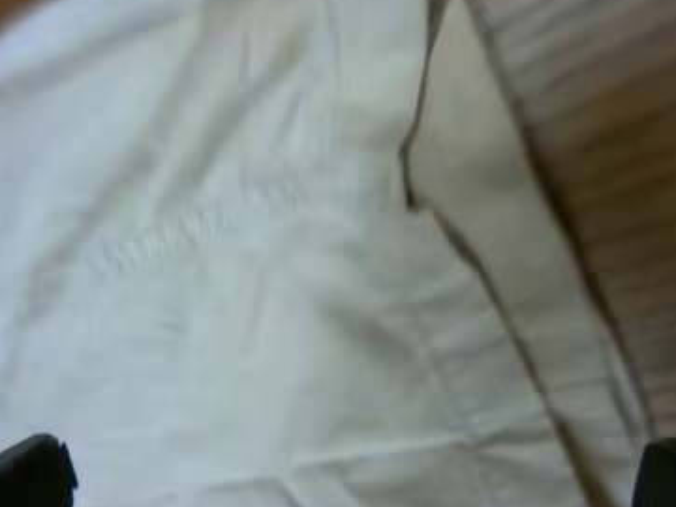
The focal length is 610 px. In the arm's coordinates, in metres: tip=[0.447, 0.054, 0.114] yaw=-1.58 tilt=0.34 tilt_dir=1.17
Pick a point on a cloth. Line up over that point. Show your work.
Cloth: at (115, 258)
Spot straight below the gripper: (467, 251)
Offset right in the picture ≈ -0.146 m
Offset up in the picture ≈ -0.019 m
Picture right, in the arm's axes = (cos(yaw), sin(yaw)) = (cos(-1.58), sin(-1.58)) = (-0.009, -1.000)
Picture up, in the arm's axes = (-sin(yaw), cos(yaw)) = (1.000, -0.009)
Move = offset right × picture right + offset up × picture up = -0.146 × (-0.009, -1.000) + (-0.019) × (1.000, -0.009) = (-0.018, 0.146) m
New position = tip + move = (0.447, 0.054) + (-0.018, 0.146) = (0.429, 0.200) m
Distance to move = √((-0.018)² + 0.146²) = 0.147 m
Already lined up (within 0.02 m)? 0.147 ≥ 0.02, so no
